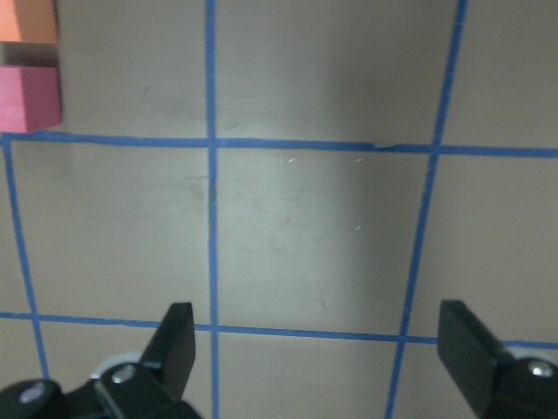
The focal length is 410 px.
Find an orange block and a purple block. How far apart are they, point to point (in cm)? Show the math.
Orange block: pixel (28, 21), depth ~ 37.6 cm
Purple block: pixel (30, 91), depth ~ 39.1 cm
Gap across the image ~ 6.1 cm
Depth gap = 39.1 - 37.6 = 1.5 cm
Total distance = sqrt(gap across the image**2 + depth gap**2) = sqrt(6.1**2 + 1.5**2) = 6.3 cm
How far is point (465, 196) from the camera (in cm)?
44.8
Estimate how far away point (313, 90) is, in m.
0.419
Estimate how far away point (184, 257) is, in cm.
49.3
